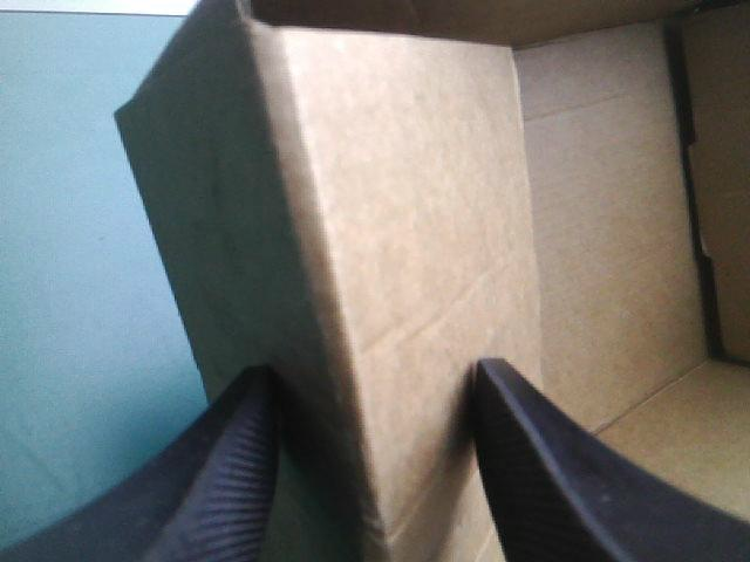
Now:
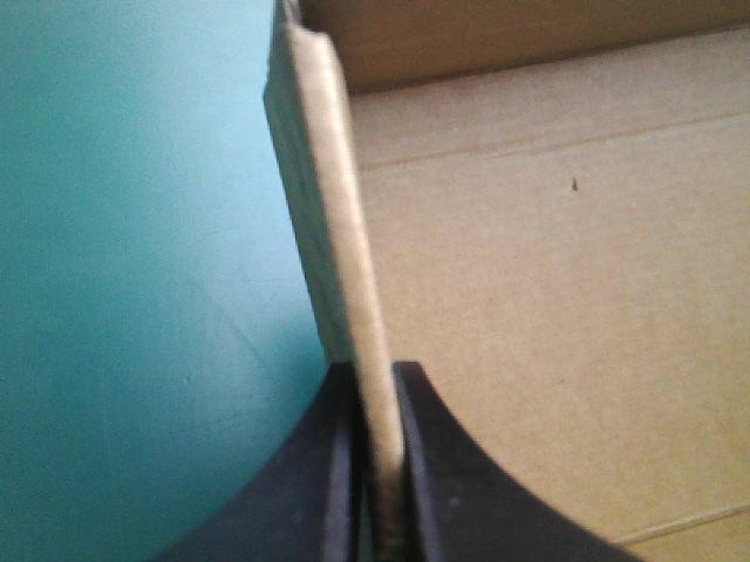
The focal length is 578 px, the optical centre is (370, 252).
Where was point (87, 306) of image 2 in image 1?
out of view
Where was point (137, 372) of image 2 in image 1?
out of view
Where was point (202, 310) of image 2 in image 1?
out of view
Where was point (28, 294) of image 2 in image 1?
out of view
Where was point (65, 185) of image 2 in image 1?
out of view
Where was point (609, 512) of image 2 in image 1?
out of view
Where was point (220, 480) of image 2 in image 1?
out of view
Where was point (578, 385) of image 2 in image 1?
hidden
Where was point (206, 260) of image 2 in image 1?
out of view
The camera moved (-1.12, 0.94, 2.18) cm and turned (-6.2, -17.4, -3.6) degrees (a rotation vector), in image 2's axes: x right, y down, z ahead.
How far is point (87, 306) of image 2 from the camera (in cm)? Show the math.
In image 1: out of view, so can't triangulate
Depth ≈ 30.8 cm
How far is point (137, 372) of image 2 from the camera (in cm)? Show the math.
In image 1: out of view, so can't triangulate
Depth ≈ 30.1 cm
